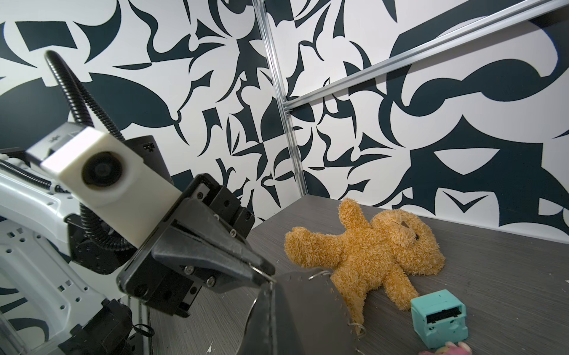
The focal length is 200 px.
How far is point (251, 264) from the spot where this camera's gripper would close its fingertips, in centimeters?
2.0

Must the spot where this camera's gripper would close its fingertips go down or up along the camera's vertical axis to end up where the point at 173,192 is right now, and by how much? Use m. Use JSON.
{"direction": "up", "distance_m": 0.040}

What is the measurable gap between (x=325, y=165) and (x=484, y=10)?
566 millimetres

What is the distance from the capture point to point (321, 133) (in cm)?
82.5

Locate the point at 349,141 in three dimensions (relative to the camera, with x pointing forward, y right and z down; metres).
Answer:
(0.731, 0.283, -0.131)

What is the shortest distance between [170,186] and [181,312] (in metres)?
0.103

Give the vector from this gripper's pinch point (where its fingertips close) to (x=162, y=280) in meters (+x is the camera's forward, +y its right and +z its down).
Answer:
(0.051, -0.078, 0.018)

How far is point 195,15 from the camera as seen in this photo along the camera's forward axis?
71.4 cm

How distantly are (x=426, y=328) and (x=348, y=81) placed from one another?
59.9 centimetres

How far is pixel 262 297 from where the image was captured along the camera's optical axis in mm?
80

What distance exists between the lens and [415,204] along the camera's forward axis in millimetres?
614

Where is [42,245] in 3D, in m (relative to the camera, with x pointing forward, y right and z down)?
(0.321, -0.370, 0.099)

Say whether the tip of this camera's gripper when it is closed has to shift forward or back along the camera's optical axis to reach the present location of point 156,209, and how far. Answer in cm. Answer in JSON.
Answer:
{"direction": "forward", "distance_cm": 5.9}

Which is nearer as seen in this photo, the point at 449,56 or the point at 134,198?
the point at 134,198

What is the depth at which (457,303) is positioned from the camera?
0.279 metres

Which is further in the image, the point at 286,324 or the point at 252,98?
the point at 252,98

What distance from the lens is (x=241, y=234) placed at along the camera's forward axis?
0.192m

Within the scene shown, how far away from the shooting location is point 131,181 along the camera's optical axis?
4.86 inches

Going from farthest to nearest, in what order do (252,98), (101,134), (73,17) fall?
1. (252,98)
2. (73,17)
3. (101,134)

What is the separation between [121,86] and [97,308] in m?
0.571

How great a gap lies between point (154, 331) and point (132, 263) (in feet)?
0.311

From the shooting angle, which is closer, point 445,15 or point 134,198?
point 134,198

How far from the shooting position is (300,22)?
0.717 meters

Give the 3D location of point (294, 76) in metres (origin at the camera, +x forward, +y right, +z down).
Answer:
(0.830, 0.093, -0.402)

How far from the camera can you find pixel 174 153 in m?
0.703

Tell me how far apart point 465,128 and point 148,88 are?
0.896 meters

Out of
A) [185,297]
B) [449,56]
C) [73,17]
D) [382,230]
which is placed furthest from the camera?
[73,17]
